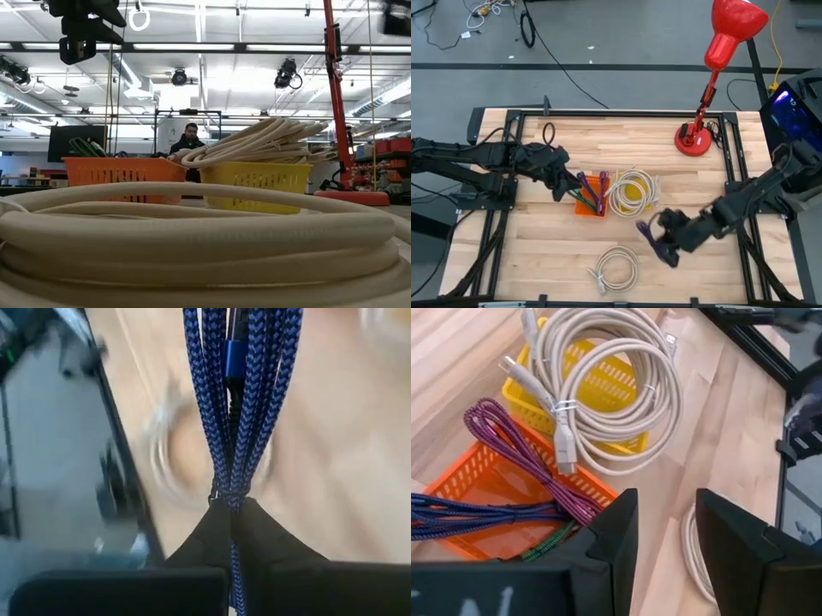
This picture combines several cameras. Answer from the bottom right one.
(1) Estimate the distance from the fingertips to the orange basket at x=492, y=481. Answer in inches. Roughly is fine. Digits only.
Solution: 9
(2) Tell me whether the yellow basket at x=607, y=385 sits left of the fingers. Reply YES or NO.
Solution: YES
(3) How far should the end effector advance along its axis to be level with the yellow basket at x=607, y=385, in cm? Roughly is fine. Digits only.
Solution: 29
